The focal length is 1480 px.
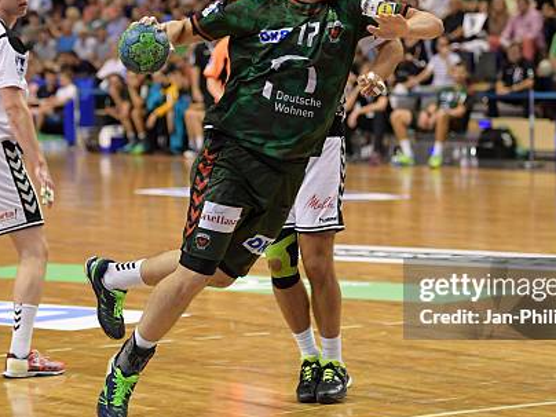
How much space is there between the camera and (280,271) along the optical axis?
741 centimetres

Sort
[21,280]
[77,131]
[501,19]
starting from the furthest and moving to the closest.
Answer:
[77,131], [501,19], [21,280]

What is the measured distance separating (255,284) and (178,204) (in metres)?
6.49

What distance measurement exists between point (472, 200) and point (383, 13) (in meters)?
11.3

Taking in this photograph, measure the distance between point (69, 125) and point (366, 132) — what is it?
7.82 metres

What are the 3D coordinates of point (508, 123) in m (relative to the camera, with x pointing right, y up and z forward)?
(3.68, 1.36, 23.58)

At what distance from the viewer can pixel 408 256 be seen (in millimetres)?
12536

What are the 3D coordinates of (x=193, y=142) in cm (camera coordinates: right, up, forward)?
(-152, 119, 2678)

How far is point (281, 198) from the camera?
651 cm

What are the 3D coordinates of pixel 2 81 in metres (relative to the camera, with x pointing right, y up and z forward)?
(-1.43, 0.66, 7.72)

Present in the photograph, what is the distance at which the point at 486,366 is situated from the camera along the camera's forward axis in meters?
7.93

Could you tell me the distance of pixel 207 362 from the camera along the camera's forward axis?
8.09m

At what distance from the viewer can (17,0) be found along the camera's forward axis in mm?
7804

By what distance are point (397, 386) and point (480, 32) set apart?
1759 centimetres

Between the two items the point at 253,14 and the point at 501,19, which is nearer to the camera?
the point at 253,14

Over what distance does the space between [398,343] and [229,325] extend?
3.95ft

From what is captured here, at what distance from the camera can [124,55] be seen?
6275 millimetres

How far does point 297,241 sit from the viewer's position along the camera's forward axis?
24.3 ft

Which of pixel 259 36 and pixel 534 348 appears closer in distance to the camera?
pixel 259 36

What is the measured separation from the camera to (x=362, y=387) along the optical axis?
7407mm

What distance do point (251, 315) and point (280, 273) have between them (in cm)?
234

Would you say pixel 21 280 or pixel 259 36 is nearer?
pixel 259 36

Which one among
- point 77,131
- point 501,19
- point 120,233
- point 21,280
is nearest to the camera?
point 21,280
